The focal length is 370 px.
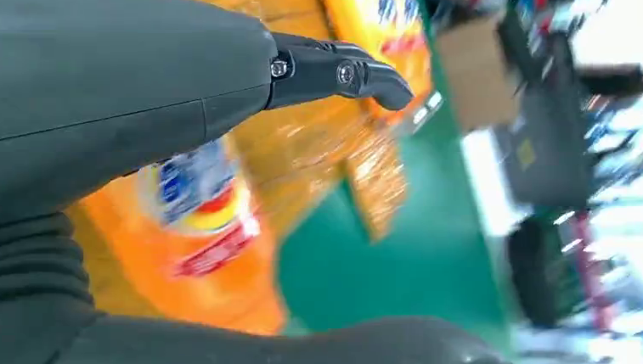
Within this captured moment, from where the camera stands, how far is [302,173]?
359 millimetres

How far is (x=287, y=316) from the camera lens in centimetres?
31.2

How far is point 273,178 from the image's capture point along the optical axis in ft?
1.07

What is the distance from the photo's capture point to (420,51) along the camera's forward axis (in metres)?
0.47

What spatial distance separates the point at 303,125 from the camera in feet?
1.20

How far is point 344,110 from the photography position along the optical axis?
1.371ft

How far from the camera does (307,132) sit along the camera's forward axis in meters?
0.37

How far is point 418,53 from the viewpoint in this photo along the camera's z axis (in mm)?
465

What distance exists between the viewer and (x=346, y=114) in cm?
42.1
